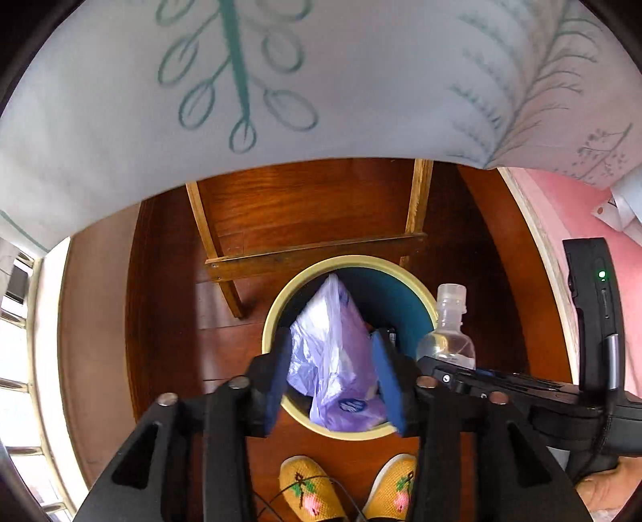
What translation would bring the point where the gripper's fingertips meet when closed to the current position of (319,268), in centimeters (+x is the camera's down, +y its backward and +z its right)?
(-4.5, -20.6, -1.6)

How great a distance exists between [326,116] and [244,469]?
0.320 feet

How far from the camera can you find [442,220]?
2.175 feet

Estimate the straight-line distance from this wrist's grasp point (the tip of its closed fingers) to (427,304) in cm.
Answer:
22.9

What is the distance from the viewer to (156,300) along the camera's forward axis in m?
0.546

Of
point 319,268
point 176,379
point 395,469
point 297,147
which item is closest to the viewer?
point 297,147

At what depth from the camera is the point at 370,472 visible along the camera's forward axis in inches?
17.27

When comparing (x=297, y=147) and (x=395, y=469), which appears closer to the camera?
(x=297, y=147)

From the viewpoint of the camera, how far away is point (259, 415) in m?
0.069

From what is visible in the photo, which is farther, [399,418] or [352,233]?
[352,233]

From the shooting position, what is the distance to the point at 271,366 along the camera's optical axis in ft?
0.306

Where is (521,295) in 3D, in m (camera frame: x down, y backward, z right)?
(0.054, -0.519, 0.512)

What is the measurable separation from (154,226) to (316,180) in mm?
528

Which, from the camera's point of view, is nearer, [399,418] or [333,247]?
[399,418]

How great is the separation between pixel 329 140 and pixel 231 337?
559 mm

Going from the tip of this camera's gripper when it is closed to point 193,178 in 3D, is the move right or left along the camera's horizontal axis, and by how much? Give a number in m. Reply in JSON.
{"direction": "left", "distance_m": 0.046}

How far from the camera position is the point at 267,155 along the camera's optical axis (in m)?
0.068

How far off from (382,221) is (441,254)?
0.186m

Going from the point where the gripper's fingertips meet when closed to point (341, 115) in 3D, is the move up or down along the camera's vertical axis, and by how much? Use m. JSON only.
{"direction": "up", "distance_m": 0.080}

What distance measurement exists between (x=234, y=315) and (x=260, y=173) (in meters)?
0.435

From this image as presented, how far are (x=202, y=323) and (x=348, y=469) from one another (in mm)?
500

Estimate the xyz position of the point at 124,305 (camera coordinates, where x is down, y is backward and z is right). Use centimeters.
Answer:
(7.3, -43.9, -50.8)

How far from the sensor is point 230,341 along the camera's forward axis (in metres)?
0.534

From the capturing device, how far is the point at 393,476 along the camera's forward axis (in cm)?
39.1

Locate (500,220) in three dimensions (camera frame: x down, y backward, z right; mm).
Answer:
(-161, -581, 493)

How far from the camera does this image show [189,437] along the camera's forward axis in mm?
62

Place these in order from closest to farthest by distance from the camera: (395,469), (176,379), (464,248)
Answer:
1. (395,469)
2. (176,379)
3. (464,248)
